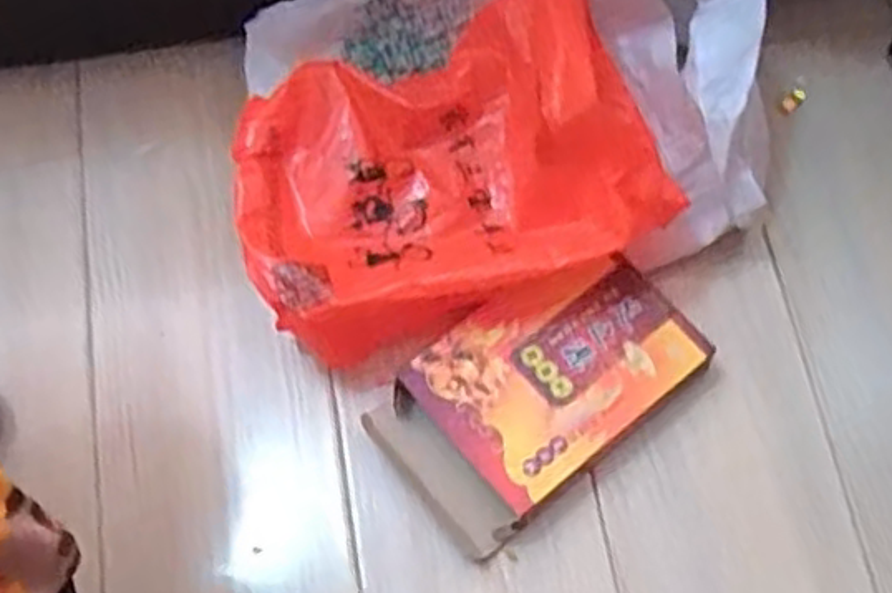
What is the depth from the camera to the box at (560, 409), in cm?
52.0
